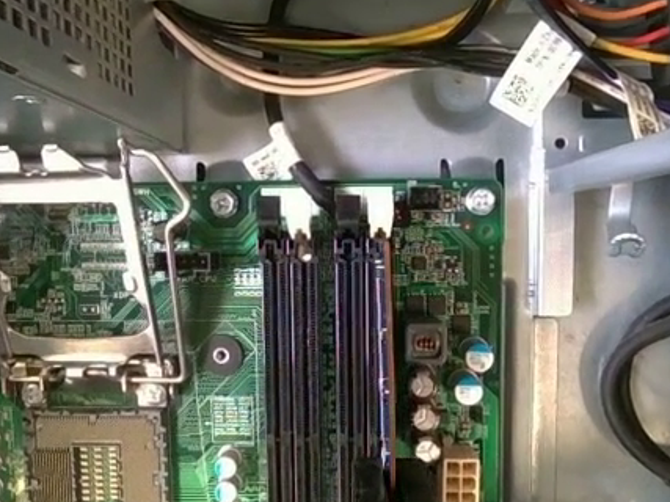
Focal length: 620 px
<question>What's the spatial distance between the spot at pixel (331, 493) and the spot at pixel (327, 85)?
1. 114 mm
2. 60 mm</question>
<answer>1</answer>
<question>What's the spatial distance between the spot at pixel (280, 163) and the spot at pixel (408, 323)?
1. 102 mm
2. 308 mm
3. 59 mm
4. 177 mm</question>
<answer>3</answer>
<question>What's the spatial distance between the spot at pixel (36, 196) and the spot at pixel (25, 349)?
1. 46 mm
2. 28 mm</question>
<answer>1</answer>
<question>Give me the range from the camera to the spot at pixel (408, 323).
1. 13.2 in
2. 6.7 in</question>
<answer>2</answer>
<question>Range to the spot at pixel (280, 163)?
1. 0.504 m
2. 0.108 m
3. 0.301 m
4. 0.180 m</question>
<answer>4</answer>
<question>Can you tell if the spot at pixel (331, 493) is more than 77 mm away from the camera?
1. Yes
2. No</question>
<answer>1</answer>
